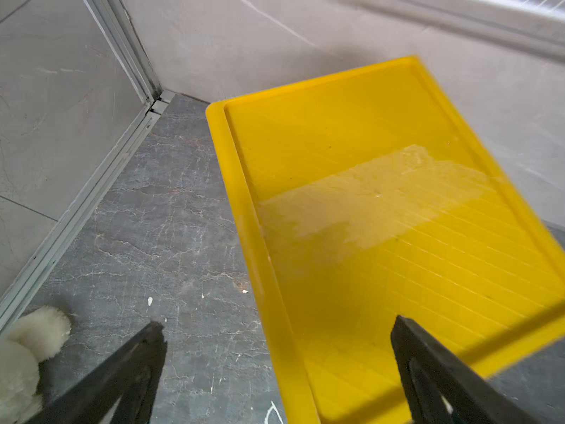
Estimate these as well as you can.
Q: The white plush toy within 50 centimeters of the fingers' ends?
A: Yes
